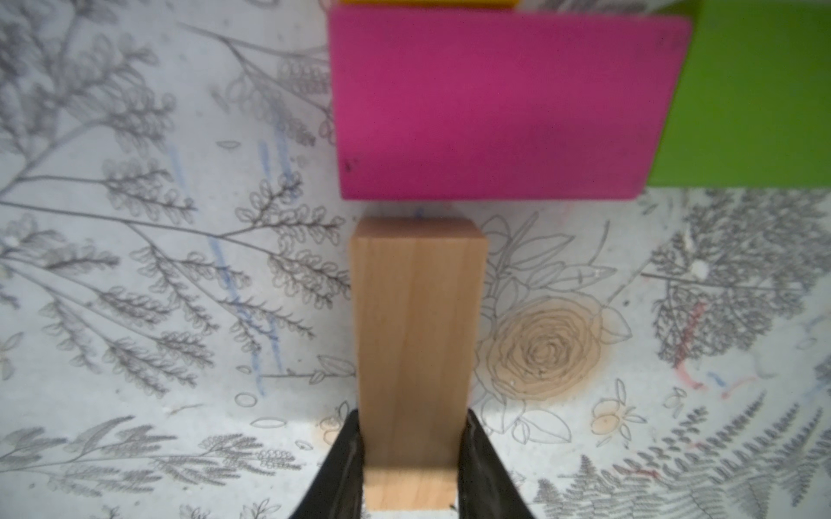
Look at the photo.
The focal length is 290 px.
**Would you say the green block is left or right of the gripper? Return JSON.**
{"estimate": "right"}

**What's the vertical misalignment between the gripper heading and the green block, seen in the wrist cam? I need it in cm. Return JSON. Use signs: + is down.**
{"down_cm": -8.5}

